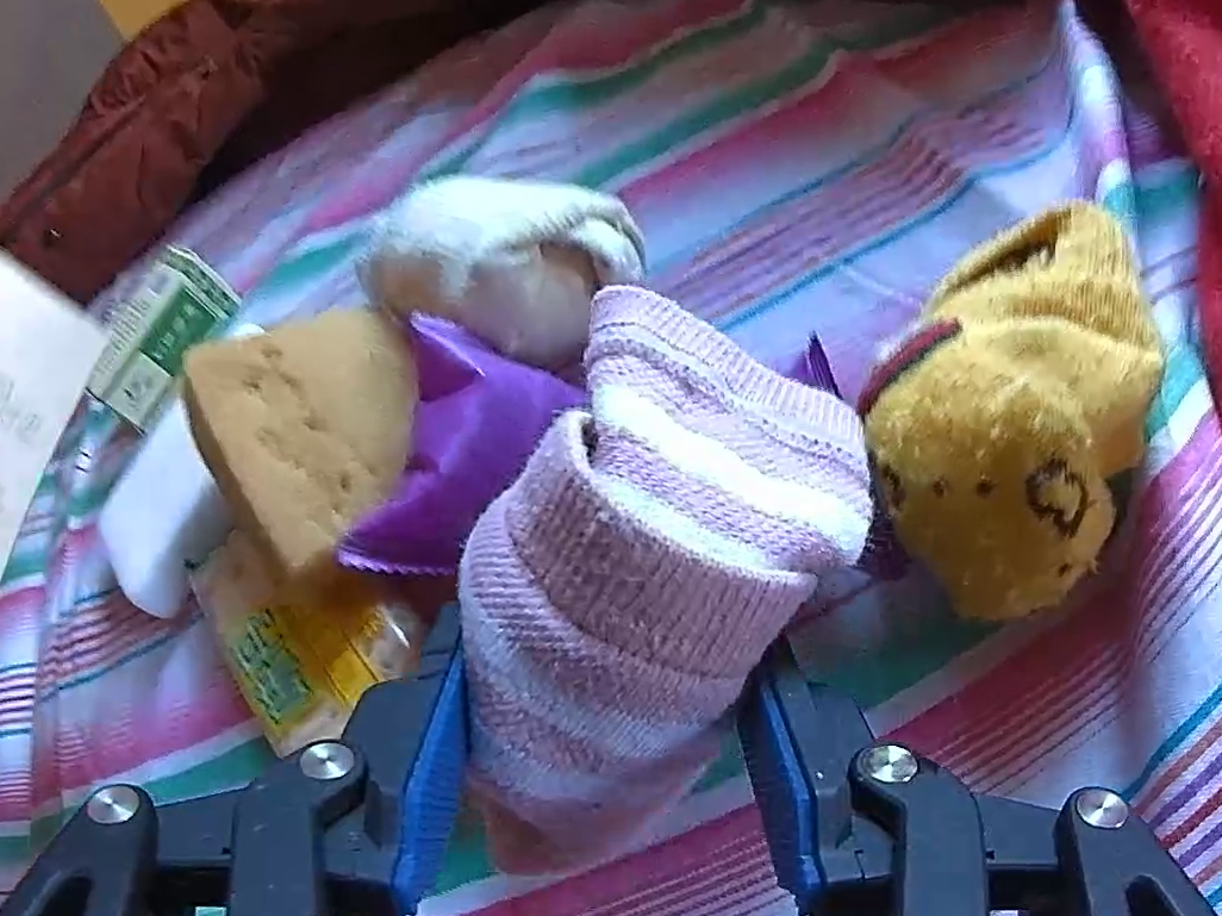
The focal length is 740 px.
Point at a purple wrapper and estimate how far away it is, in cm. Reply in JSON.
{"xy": [465, 441], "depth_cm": 15.0}
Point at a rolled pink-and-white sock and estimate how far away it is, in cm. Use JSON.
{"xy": [642, 571], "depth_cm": 8.7}
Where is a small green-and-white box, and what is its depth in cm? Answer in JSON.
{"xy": [162, 335], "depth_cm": 25.2}
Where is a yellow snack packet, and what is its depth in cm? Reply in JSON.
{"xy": [304, 645], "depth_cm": 16.3}
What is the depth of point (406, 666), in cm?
15.6
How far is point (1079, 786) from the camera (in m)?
0.108
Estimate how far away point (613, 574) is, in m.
0.089
